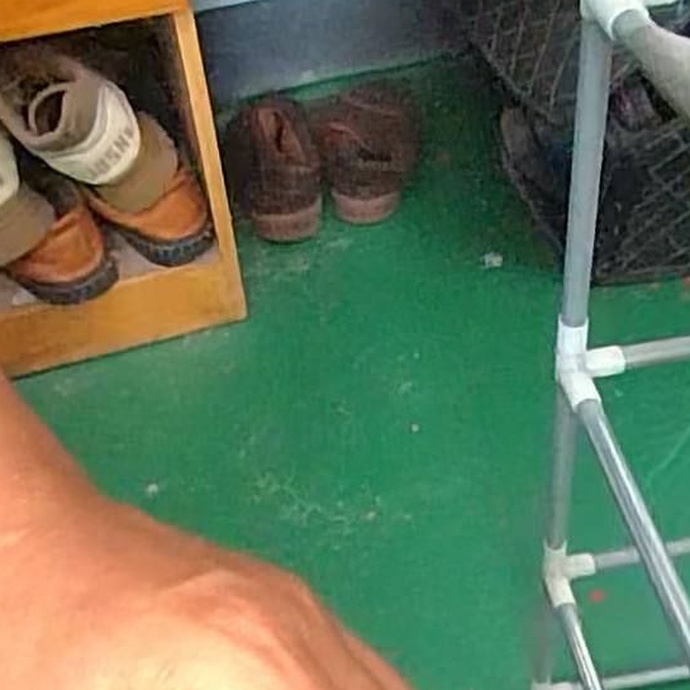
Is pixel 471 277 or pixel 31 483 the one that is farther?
pixel 471 277

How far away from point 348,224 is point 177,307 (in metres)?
0.250

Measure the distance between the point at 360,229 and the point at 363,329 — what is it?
154 mm

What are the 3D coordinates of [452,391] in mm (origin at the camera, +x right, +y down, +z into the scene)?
(103, 42, 864)

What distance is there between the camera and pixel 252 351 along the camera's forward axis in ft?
3.121

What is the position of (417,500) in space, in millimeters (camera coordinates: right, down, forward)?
(62, 129, 779)

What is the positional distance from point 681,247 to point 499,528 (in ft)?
1.178

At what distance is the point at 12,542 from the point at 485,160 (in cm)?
83.8

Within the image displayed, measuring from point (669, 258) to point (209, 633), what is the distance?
792 mm

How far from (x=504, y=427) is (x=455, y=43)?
0.556 meters

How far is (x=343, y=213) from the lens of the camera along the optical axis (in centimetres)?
106.1

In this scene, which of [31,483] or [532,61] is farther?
[532,61]

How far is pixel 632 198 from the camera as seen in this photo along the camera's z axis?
0.828 meters

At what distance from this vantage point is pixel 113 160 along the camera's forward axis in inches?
31.09

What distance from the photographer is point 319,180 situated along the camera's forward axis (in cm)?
100.5

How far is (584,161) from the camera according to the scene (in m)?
0.307

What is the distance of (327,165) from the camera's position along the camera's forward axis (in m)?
0.999

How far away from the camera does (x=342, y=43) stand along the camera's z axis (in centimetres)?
122.7

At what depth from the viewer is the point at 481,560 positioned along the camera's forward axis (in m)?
0.748

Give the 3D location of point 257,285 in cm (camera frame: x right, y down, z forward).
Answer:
(-9.8, -7.0, 101.9)
